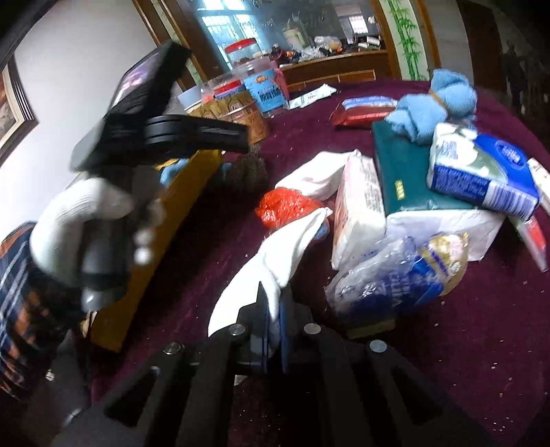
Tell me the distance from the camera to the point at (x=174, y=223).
23.4 centimetres.

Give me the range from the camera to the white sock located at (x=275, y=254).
It's 11.5 centimetres away.

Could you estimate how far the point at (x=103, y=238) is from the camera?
About 11.0 centimetres from the camera.

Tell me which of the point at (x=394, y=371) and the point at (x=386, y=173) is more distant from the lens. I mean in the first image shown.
The farther one is the point at (x=386, y=173).

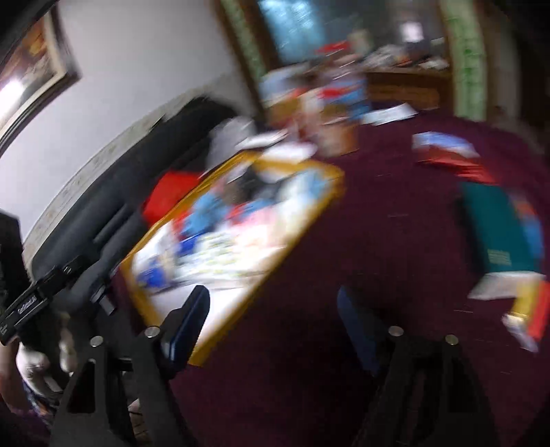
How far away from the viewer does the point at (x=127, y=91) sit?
The point at (x=127, y=91) sits about 92.4 centimetres away.

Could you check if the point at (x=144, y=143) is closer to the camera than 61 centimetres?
Nope.

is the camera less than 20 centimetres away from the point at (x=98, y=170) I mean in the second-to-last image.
Yep.

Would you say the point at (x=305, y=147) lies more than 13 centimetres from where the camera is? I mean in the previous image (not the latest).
Yep.

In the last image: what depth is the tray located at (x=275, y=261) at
Roughly 22.4 centimetres from the viewpoint.

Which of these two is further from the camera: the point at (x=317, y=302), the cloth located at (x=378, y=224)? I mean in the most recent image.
The cloth located at (x=378, y=224) is the farther one.

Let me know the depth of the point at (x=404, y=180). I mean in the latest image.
Depth: 29.5 centimetres.

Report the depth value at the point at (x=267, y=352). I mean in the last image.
Around 19.2 centimetres.

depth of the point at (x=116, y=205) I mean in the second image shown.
I'd estimate 91.7 centimetres.

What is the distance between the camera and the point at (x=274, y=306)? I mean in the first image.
Its depth is about 9.1 centimetres.

